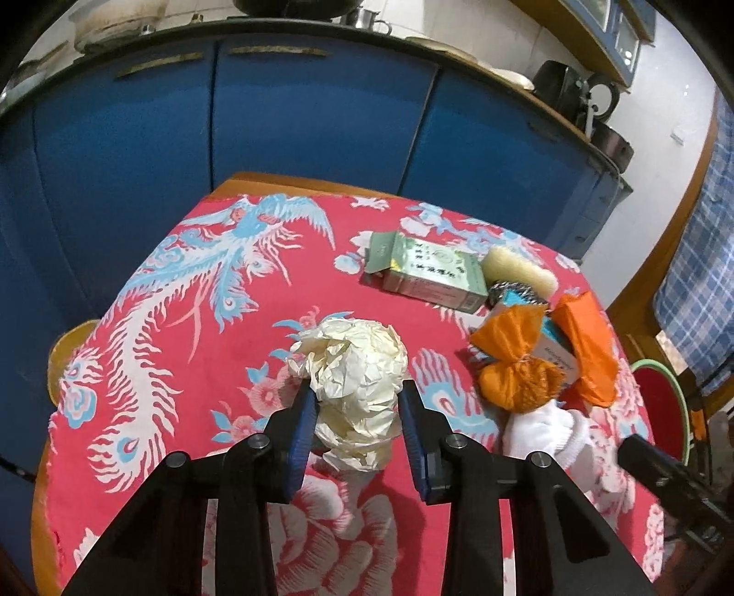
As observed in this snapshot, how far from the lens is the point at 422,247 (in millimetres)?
245

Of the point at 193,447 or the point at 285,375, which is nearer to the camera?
the point at 193,447

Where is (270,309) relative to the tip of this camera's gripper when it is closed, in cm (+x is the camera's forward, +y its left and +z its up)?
(6.8, 6.5, 3.8)

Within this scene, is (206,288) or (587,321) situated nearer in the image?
(587,321)

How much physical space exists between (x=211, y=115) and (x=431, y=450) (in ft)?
1.663

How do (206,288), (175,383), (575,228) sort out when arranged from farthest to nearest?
(575,228)
(206,288)
(175,383)

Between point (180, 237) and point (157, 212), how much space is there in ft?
0.913

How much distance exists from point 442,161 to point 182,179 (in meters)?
0.521

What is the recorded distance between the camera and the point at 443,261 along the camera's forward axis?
9.29 inches

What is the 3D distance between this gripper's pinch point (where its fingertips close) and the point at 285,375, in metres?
0.059

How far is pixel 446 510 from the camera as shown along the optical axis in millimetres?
128

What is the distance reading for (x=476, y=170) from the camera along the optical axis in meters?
0.579

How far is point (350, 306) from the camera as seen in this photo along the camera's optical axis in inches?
8.48

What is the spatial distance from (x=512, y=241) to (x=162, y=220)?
59.7 cm

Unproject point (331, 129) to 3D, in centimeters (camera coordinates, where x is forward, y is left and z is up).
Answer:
(41.9, 5.1, 32.4)

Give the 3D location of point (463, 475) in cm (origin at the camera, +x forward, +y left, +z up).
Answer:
(6.3, -2.7, -4.3)

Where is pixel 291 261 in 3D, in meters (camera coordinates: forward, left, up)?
(0.237, 0.060, 0.046)

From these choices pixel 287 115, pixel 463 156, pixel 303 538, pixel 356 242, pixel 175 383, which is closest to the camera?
pixel 303 538

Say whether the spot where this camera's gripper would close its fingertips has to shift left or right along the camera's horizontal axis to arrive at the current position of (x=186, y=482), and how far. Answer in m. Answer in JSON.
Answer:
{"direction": "left", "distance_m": 0.047}

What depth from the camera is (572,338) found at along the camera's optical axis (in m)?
0.154

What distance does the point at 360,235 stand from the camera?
0.927 feet

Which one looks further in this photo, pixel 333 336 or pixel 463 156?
pixel 463 156

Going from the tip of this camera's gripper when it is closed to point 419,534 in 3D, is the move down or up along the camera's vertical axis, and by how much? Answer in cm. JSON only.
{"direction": "down", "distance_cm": 8.5}

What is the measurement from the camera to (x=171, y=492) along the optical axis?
5.0 cm

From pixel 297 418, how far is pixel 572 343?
0.179 m

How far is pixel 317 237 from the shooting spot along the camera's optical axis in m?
0.267

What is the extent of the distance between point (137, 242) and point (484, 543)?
628 millimetres
